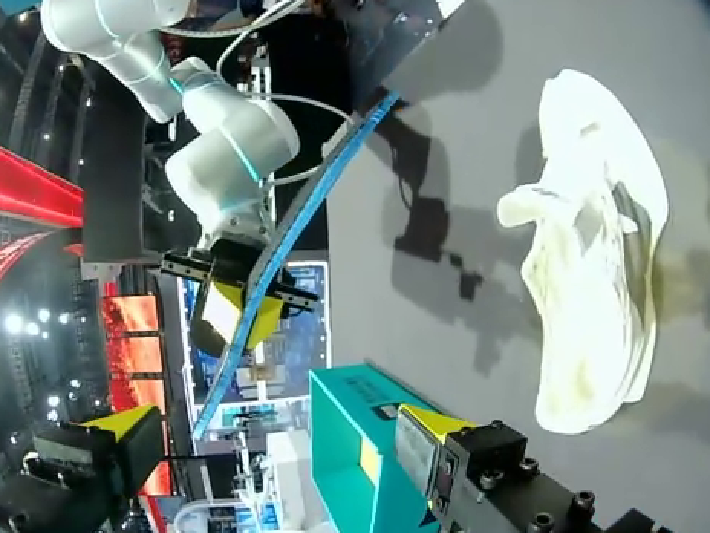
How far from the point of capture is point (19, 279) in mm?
2784

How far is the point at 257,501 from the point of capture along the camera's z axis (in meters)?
4.381

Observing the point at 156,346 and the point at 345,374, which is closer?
the point at 345,374

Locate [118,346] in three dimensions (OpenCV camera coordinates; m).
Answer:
(-4.232, 1.414, 4.590)

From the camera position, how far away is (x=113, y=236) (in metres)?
2.071

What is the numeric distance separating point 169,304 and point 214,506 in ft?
13.342

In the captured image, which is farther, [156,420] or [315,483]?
[315,483]

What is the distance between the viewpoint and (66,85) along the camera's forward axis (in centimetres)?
332.6

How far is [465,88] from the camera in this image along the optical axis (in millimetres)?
390

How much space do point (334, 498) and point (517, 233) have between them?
25.83 inches

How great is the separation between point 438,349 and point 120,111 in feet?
10.909

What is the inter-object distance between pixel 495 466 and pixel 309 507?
5.623 m

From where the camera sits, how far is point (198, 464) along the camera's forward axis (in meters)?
4.777

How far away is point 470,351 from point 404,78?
1.556 feet

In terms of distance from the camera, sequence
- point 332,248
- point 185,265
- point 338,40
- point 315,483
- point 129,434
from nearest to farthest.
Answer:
point 129,434 < point 185,265 < point 315,483 < point 332,248 < point 338,40

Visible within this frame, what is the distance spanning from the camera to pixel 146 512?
4.080 m

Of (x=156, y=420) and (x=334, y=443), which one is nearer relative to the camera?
(x=156, y=420)

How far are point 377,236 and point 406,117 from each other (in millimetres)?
260

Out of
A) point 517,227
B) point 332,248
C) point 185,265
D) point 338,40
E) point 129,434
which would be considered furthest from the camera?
point 338,40

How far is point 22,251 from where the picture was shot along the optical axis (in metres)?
2.849

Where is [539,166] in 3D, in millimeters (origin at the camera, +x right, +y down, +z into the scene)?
(208, -112, 305)

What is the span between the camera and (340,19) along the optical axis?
2398 millimetres

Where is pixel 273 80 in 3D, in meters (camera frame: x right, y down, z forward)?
(-0.614, -1.597, 2.367)
